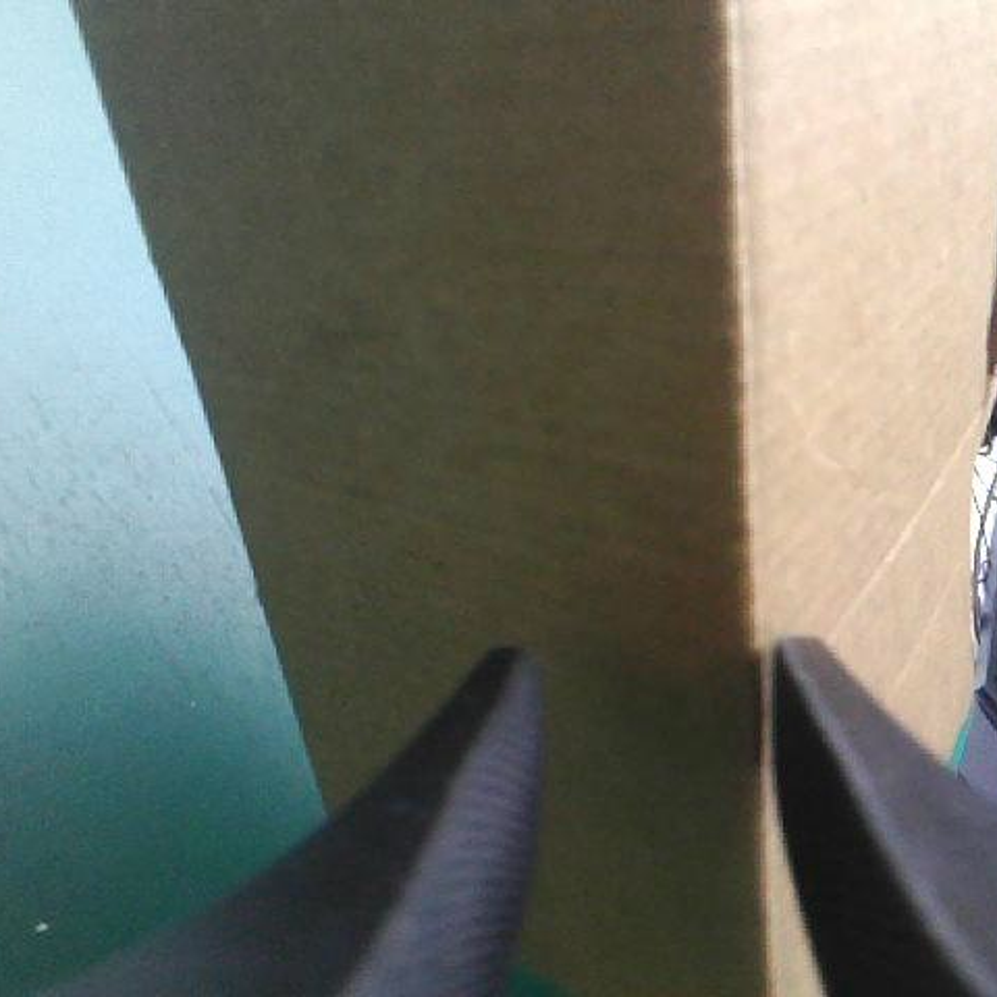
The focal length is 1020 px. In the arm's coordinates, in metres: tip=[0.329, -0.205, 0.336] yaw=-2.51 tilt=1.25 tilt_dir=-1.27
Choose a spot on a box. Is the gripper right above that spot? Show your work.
Box: at (582, 310)
Going straight down, the gripper lands at: (659, 717)
Offset right in the image ≈ -0.032 m
Offset up in the image ≈ 0.027 m
Image right, in the arm's axes = (cos(yaw), sin(yaw)) = (cos(-2.51), sin(-2.51)) = (-0.807, -0.590)
Image up, in the arm's axes = (-sin(yaw), cos(yaw)) = (0.590, -0.807)
Move = offset right * image right + offset up * image up = -0.032 * (-0.807, -0.590) + 0.027 * (0.590, -0.807) = (0.042, -0.003) m
Goal = tip + move = (0.329, -0.205) + (0.042, -0.003) = (0.371, -0.208) m
Distance to move = sqrt(0.042^2 + (-0.003)^2) = 0.042 m
Lined up (within 0.02 m)? 0.042 >= 0.02, so no
